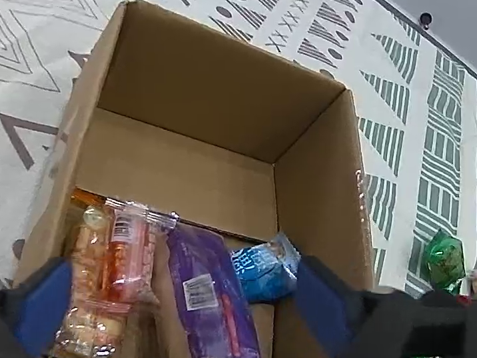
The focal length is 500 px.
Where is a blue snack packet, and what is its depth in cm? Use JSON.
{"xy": [265, 269], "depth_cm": 28.2}
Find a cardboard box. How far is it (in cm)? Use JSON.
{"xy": [191, 121], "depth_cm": 34.3}
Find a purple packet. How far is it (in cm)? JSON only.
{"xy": [210, 299], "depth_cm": 23.0}
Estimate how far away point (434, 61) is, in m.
0.598
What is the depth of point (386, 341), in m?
0.077
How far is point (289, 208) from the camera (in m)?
0.328
